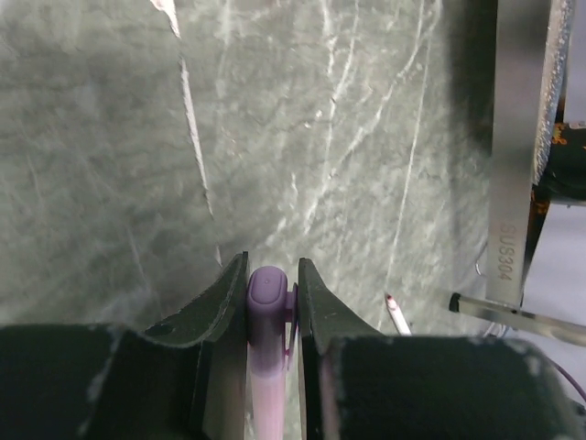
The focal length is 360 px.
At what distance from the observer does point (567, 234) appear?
62.0 centimetres

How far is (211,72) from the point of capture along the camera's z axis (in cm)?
14.7

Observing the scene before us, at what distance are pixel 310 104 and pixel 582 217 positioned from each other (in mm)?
630

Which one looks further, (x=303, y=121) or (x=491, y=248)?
(x=491, y=248)

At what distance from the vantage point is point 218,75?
0.492 ft

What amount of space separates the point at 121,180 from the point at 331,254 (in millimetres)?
137

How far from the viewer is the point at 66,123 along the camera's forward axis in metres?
0.114

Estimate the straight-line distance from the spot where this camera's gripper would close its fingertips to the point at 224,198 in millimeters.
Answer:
40

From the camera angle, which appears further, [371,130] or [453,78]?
[453,78]

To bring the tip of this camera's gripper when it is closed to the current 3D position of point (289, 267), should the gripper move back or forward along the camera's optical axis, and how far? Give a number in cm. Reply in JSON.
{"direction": "forward", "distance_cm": 5.3}

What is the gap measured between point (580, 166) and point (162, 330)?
0.495 meters

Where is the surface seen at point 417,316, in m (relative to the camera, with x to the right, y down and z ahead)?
(0.121, 0.091, 0.346)

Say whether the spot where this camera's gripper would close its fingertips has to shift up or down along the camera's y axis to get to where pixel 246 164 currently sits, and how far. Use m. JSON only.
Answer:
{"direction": "up", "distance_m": 0.045}

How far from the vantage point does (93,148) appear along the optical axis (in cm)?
12.1

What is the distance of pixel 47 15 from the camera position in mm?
106

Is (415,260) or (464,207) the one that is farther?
(464,207)

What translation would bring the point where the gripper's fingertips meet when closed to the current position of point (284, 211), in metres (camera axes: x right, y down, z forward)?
(0.002, -0.024, 0.042)

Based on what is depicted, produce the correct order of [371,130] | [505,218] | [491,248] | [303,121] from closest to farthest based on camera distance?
[303,121] → [371,130] → [505,218] → [491,248]

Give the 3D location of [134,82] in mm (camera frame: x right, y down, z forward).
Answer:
(-56, -50, 126)

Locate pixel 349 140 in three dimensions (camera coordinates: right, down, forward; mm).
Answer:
(36, -51, 222)

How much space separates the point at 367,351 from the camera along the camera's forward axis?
3.7cm

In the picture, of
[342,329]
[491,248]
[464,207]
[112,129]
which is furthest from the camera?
[464,207]

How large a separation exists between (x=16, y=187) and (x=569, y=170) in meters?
0.510

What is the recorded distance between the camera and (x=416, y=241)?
31.6cm

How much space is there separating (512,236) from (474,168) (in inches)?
4.07

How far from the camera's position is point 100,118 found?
0.396ft

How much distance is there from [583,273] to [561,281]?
0.039 m
